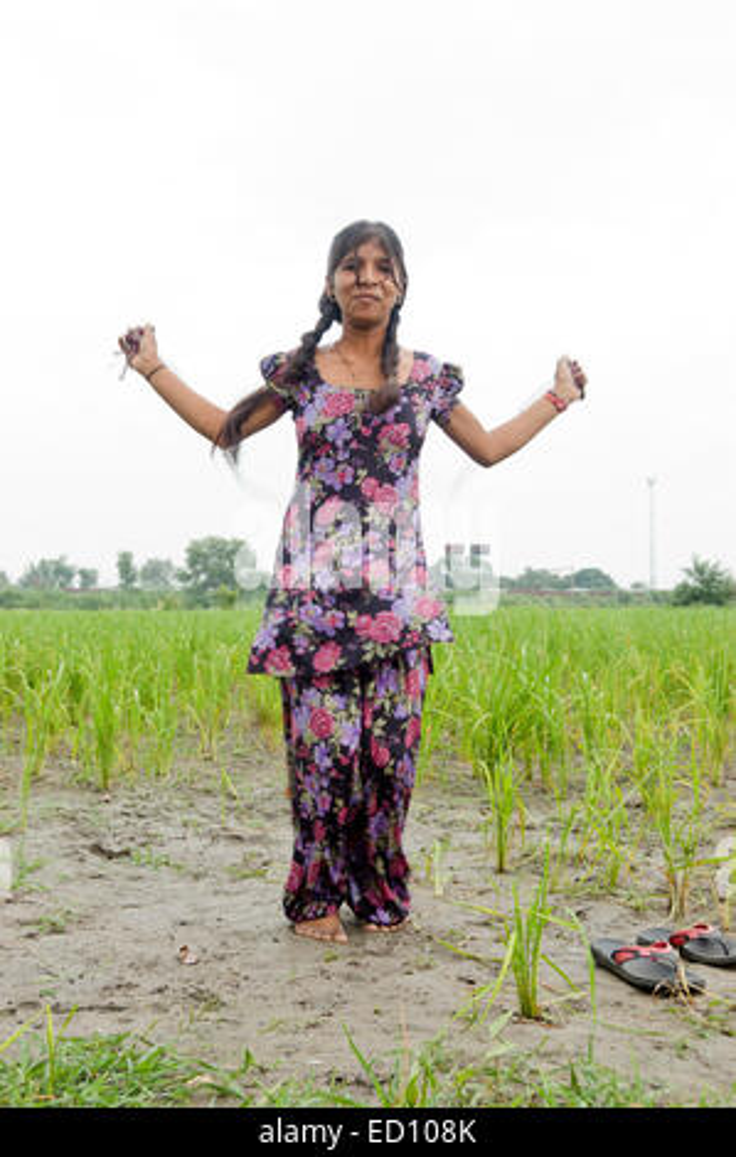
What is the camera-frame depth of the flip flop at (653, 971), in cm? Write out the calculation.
Edges: (591, 945), (703, 990)
Actual size across the line of sight ≈ 20.3 cm
Apparent size = √((703 − 591)² + (990 − 945)²) = 121 px
Focal length ≈ 960 px
Distance from the camera = focal length × actual size / apparent size = 960 × 20.3 / 121 = 161.1 cm
